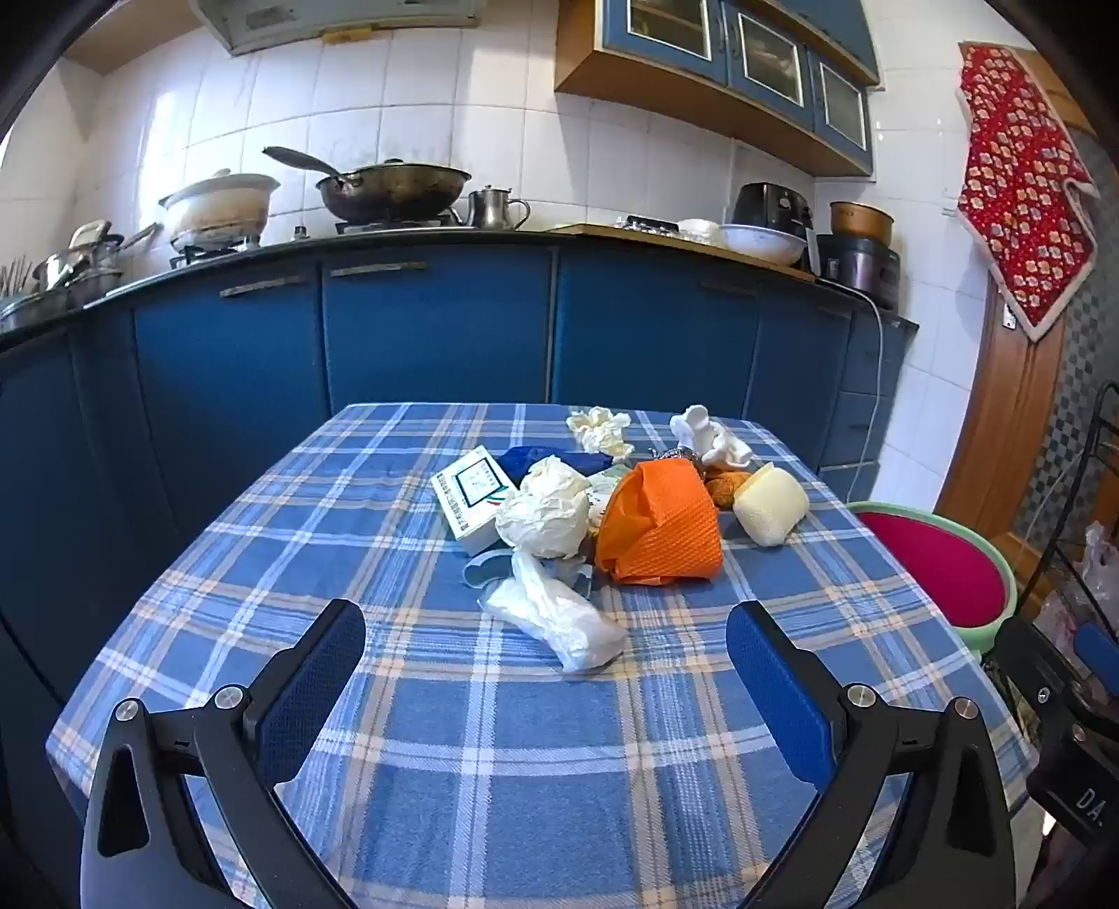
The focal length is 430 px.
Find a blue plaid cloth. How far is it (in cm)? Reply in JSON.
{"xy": [490, 735], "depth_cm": 16.0}
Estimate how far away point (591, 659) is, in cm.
18.2
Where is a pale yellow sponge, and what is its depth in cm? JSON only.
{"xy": [770, 504], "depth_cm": 28.8}
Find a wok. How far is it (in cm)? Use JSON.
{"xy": [392, 186], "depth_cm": 63.6}
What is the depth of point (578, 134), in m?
0.954
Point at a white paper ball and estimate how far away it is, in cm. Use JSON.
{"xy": [546, 507], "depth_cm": 20.5}
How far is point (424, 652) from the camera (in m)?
0.199
